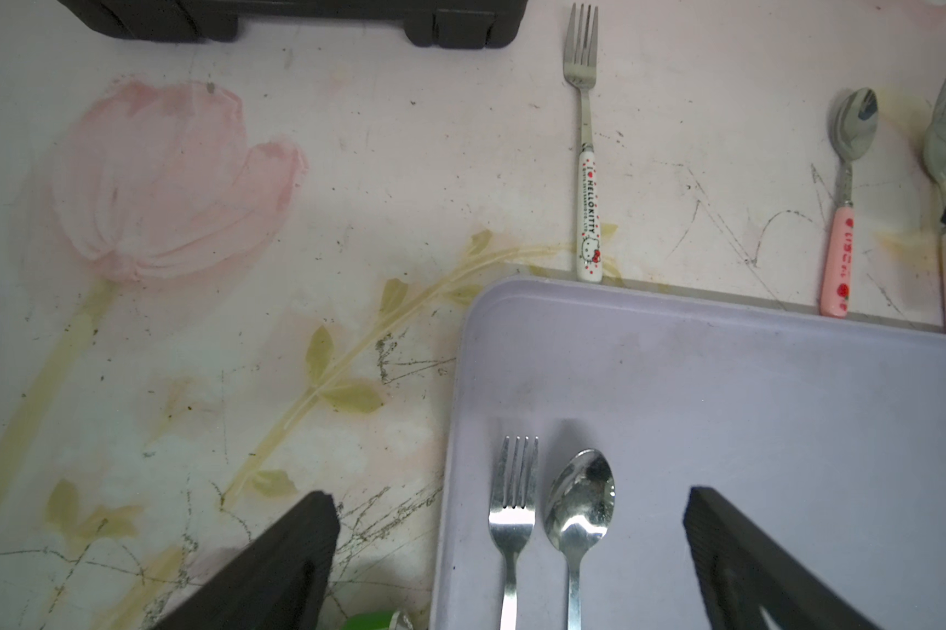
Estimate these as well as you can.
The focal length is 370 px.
Teleop check — nudging the hand 4 centimetres forward, would it still be short of the tray fork at pixel (513, 517)? Reply YES or NO.
=> YES
fingertips to the black case at pixel (275, 4), forward component along the approach axis only?
=> 17.1 centimetres forward.
What's the planar correction from the current tool axis to the tray fork at pixel (513, 517)?
=> It needs 0.1 centimetres right and 8.7 centimetres down.
Check: the black case at pixel (275, 4) lies to the left of the end effector? Reply YES or NO.
=> YES
vertical offset of the black case at pixel (275, 4) from the tool axis in the gripper's own frame?
=> Looks like 13.1 centimetres up.
